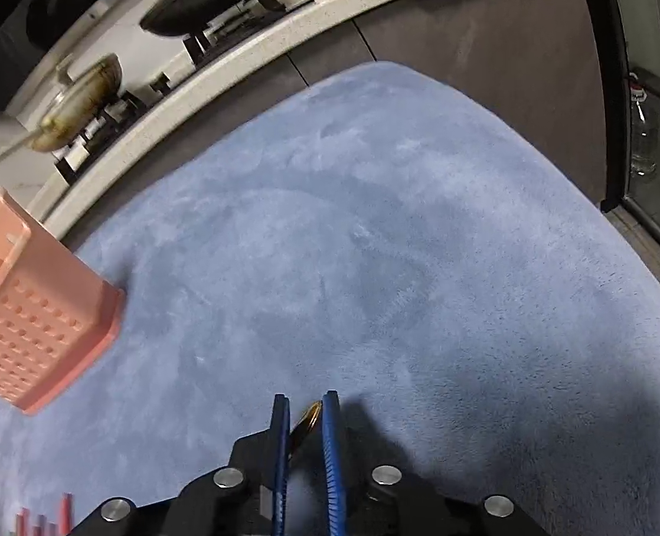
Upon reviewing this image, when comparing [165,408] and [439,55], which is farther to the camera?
[439,55]

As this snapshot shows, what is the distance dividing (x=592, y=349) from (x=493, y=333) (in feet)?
0.123

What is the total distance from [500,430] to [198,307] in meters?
0.177

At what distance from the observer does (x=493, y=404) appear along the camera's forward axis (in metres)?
0.103

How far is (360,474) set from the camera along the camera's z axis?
76 mm

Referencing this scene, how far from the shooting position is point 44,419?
9.26 inches

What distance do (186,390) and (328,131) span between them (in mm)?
211

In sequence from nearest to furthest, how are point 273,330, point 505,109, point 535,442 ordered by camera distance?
point 535,442
point 273,330
point 505,109

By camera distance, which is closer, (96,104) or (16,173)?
(96,104)

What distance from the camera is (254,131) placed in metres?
0.362

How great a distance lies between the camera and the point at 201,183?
0.337 metres

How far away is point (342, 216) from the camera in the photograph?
197 millimetres

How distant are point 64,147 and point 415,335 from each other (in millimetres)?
966

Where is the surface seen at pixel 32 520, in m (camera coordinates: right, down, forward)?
(-0.236, 0.192, 0.162)

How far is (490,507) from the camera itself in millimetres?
59

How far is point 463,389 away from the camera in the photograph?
11.1 cm

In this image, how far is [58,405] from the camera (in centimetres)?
23.4

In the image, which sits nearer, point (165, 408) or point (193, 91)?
point (165, 408)

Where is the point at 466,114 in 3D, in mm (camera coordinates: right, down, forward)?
(85, -98, 204)

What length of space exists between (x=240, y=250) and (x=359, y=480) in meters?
0.175

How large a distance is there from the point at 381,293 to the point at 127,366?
0.177 metres

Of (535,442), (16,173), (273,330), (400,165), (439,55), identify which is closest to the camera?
(535,442)

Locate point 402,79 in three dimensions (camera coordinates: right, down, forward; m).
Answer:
(0.063, -0.163, 0.281)
